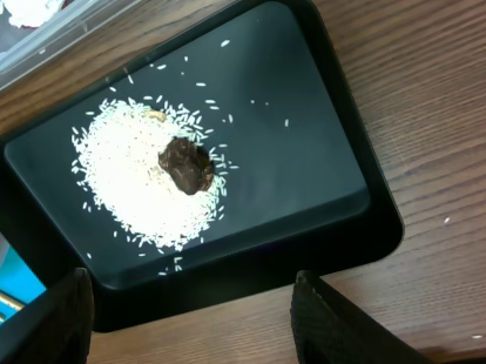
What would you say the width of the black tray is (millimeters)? 192 millimetres
